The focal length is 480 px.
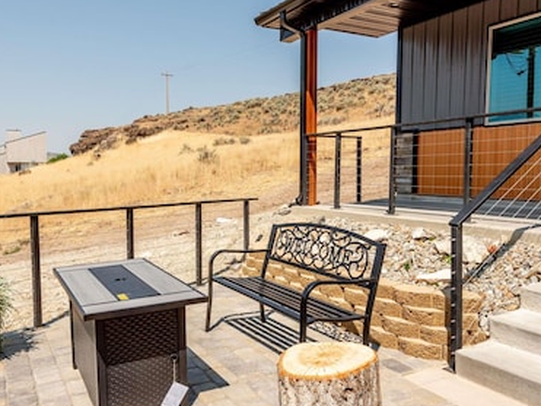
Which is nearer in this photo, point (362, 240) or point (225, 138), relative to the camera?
point (362, 240)

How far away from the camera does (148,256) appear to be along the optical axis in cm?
782

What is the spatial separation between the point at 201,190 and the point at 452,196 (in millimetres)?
10282

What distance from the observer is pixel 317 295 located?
445 centimetres

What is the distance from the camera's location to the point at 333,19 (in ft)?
20.8

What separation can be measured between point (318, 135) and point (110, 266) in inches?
144

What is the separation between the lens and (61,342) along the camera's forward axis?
3.87 metres

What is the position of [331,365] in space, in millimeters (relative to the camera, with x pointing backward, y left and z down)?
(-2066, -263, 706)

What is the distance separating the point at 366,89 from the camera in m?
37.1

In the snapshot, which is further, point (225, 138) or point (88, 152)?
point (88, 152)

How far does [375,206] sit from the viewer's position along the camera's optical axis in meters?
6.57

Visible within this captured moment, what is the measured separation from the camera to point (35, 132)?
44909 millimetres

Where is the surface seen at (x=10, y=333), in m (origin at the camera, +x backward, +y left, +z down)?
(-4.14, 2.33, 1.17)

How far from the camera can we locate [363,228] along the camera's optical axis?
17.4 feet

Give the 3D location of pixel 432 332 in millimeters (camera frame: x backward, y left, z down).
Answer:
(-3452, -1154, 926)

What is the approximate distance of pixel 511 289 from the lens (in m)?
3.58

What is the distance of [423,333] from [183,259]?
4763mm

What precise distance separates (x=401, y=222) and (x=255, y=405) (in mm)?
2865

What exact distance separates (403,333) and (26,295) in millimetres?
4858

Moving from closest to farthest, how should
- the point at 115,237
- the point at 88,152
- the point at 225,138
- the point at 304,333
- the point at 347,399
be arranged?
the point at 347,399 → the point at 304,333 → the point at 115,237 → the point at 225,138 → the point at 88,152

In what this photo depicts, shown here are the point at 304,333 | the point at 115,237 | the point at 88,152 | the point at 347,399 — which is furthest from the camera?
the point at 88,152

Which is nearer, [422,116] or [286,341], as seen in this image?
[286,341]

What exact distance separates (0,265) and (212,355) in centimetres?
693
